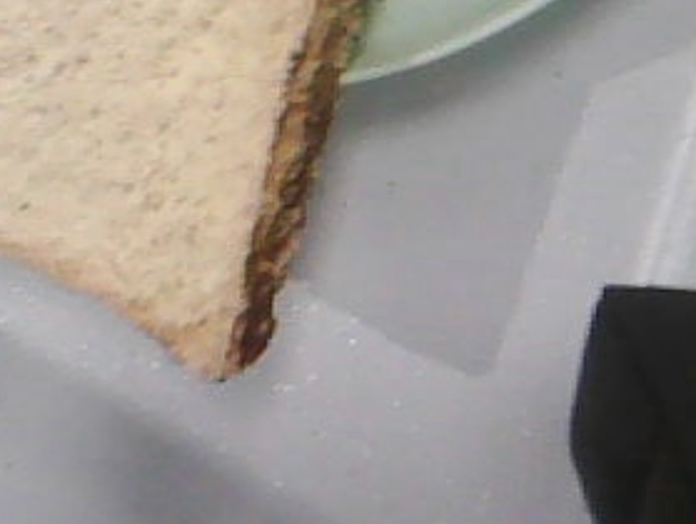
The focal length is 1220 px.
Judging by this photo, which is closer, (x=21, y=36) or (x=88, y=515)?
(x=21, y=36)

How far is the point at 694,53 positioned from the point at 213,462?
0.11 meters

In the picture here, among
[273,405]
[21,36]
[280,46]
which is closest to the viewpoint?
[280,46]

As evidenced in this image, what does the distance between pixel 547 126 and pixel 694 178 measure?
0.03m

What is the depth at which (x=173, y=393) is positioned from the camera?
23.7cm

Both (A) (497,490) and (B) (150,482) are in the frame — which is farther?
(B) (150,482)

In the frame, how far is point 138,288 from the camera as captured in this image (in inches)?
7.66

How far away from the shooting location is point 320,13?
0.18 meters

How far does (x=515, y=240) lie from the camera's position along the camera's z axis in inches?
8.23

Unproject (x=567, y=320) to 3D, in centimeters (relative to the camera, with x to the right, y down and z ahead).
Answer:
(3.6, 0.9, 20.6)

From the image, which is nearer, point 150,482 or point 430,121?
point 430,121

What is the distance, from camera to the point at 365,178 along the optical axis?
0.719 feet

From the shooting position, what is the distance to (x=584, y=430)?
113 mm

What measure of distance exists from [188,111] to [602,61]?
0.07m

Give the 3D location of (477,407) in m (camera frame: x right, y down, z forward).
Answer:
(0.022, 0.024, 0.212)

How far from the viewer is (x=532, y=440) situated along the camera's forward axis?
0.21 metres

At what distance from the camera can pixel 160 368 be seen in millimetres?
238

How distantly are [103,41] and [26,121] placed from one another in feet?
0.07

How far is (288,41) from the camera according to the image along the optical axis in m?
0.18

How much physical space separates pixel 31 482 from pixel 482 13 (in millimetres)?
132

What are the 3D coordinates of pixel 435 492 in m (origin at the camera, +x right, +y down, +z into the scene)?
(0.015, 0.038, 0.216)

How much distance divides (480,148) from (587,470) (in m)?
0.10

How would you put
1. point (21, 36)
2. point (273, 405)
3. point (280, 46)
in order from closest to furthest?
point (280, 46) → point (21, 36) → point (273, 405)
